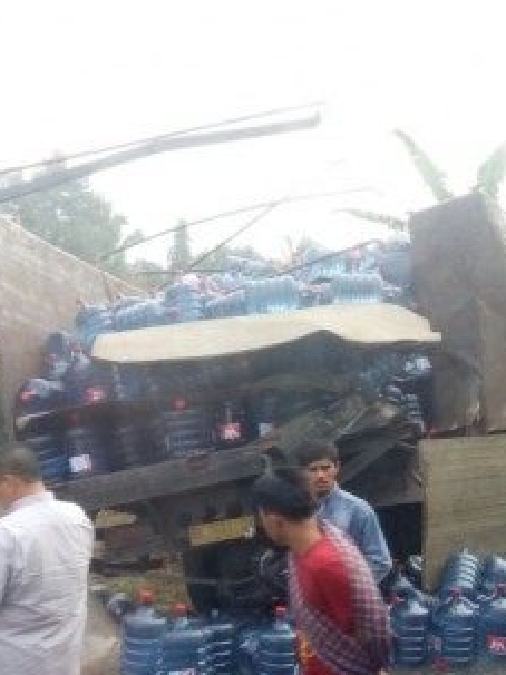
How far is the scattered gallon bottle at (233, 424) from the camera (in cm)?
656.1
